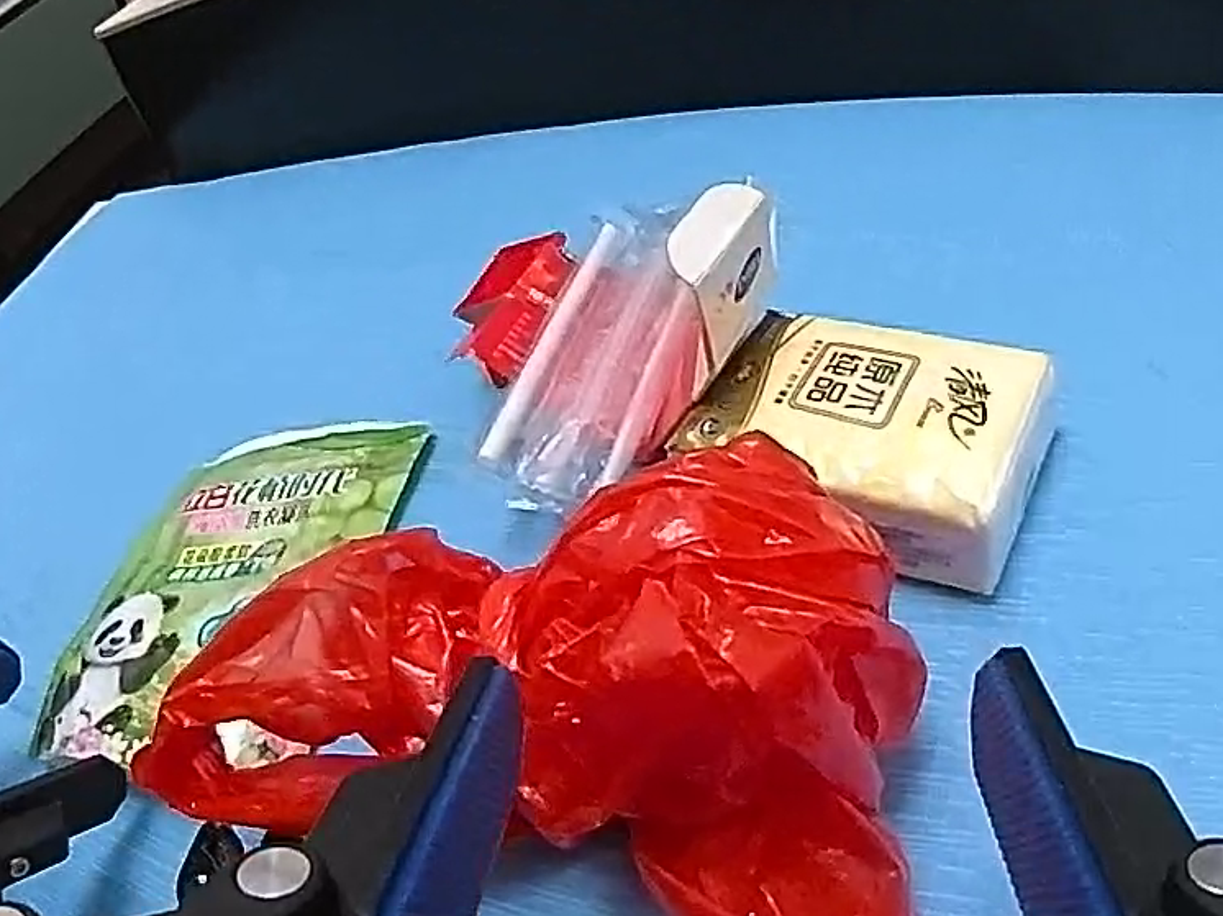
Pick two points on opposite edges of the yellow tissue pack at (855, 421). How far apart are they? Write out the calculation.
Physical size ≈ 7.2 cm
Edge pixels: (719, 373), (1031, 484)
Apparent size = √((1031 - 719)² + (484 - 373)²) = 331 px
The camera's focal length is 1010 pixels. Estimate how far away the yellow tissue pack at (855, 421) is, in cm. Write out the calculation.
Distance from the camera = focal length × physical size / apparent size = 1010 × 7.2 / 331 = 22.0 cm
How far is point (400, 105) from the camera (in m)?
0.423
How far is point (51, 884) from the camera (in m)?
0.189
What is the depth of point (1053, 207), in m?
0.287
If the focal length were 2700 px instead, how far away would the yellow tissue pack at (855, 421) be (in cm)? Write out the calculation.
Distance from the camera = focal length × physical size / apparent size = 2700 × 7.2 / 331 = 58.7 cm
